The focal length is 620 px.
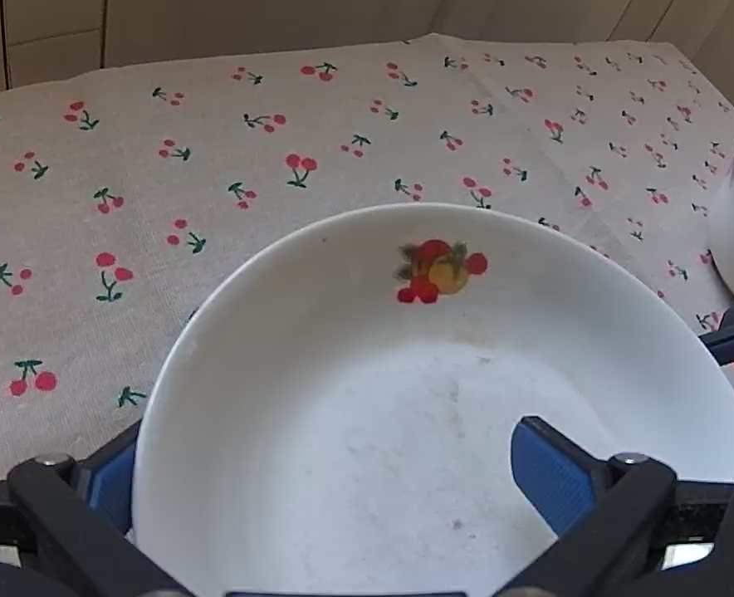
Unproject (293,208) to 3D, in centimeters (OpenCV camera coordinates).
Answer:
(-2.6, -3.2, 21.7)

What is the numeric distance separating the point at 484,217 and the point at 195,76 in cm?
13.9

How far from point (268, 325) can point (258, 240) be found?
0.185 ft

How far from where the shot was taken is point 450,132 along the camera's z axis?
10.69 inches

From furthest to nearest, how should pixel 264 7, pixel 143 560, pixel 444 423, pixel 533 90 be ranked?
1. pixel 264 7
2. pixel 533 90
3. pixel 444 423
4. pixel 143 560

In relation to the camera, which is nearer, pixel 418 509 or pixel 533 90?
pixel 418 509

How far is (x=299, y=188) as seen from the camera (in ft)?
0.734

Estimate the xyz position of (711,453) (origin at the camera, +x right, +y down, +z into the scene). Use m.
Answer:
(0.105, 0.048, 0.165)

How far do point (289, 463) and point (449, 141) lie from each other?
17.0 centimetres

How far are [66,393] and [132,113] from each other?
0.383 feet

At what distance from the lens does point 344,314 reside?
6.75 inches

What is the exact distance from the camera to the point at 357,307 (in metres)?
0.174

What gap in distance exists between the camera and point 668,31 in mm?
775

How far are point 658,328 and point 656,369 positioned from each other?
0.013 m

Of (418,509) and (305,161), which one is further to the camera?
(305,161)

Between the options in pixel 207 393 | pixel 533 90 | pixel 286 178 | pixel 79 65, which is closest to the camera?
pixel 207 393

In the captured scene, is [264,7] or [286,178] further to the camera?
[264,7]

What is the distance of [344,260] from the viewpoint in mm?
170

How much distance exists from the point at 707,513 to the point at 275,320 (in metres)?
0.110

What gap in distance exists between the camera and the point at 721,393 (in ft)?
0.553

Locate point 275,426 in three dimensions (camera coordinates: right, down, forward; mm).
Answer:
(-23, 32, 153)

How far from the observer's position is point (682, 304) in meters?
0.255

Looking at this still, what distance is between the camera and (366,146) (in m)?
0.248
